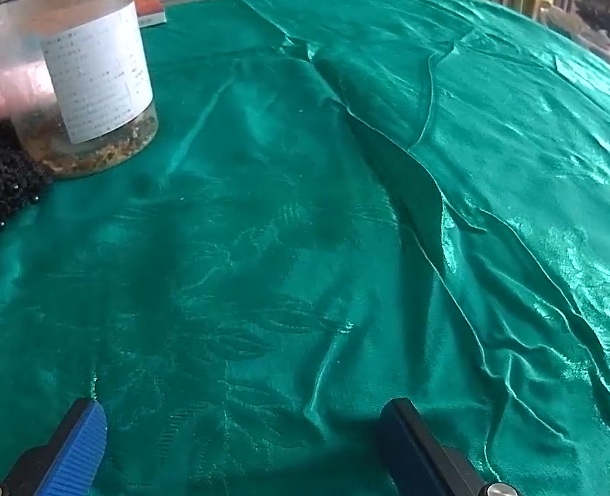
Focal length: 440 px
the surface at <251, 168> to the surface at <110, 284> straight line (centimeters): 9
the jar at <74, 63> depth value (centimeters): 17
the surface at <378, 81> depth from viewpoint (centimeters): 28
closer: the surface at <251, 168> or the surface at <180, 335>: surface at <180, 335>
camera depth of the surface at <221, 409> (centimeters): 12
